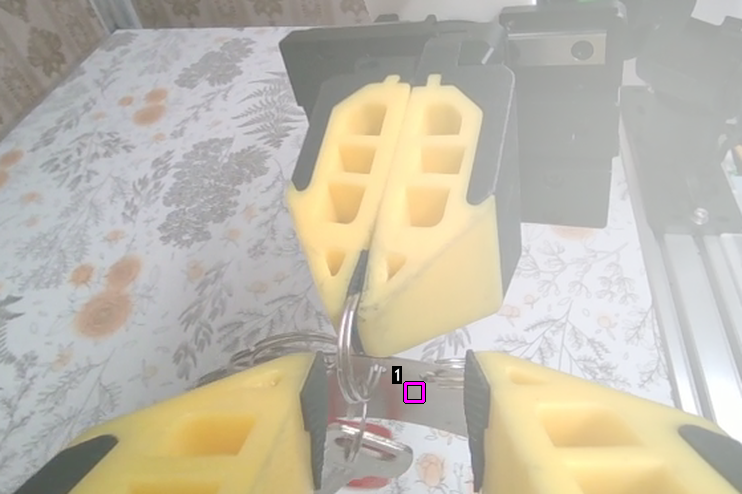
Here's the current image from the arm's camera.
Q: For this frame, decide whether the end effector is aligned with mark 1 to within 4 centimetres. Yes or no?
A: yes
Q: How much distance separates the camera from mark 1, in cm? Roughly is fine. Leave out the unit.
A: 12
